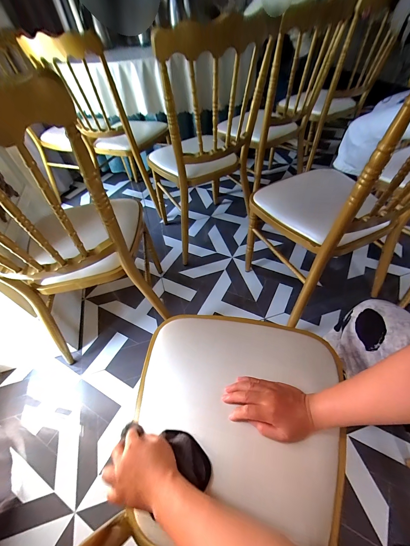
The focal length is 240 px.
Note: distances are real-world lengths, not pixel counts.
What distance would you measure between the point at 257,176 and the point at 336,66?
0.581 metres

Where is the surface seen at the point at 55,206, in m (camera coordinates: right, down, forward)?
(-0.292, -0.129, 0.460)

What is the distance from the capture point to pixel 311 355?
0.508 m

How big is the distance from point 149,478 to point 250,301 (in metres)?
0.836

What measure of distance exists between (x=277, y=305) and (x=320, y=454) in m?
0.701

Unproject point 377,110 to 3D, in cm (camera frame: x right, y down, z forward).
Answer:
(83.4, -79.0, 114.4)

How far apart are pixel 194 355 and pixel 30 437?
2.624 feet

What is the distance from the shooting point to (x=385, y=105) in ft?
3.662

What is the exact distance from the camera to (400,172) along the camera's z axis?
19.18 inches

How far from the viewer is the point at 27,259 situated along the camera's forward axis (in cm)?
54.5

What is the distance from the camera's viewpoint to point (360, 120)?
3.705 ft

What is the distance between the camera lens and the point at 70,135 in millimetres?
391

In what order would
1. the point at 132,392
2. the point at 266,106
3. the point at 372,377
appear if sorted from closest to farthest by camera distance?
the point at 372,377, the point at 132,392, the point at 266,106

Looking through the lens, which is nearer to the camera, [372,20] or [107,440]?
[107,440]

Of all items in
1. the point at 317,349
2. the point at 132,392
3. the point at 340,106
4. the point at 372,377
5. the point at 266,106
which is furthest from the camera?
the point at 340,106

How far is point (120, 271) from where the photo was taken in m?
0.737

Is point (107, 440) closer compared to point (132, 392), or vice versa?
point (107, 440)

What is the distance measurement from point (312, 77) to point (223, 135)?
45.5 centimetres

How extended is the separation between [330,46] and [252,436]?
140.7 centimetres

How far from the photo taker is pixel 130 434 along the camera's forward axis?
1.321 feet

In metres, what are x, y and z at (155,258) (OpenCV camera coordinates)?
(-0.253, -0.072, 1.200)

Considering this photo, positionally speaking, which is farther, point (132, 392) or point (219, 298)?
point (219, 298)

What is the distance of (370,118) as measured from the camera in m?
1.121
